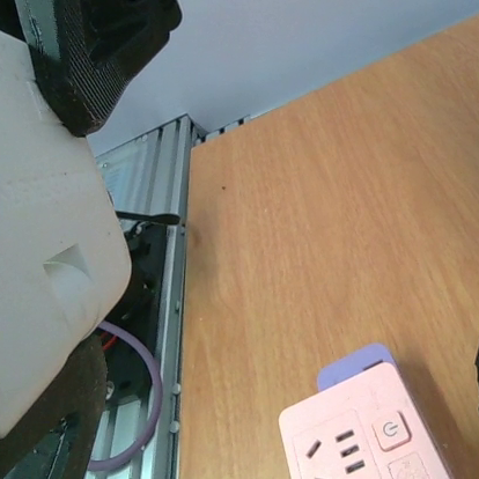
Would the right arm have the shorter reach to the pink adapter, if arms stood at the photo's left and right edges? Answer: yes
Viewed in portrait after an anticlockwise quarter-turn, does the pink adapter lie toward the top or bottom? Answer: top
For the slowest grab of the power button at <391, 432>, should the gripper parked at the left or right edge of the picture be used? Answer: left
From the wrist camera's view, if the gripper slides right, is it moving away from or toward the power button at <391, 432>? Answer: toward
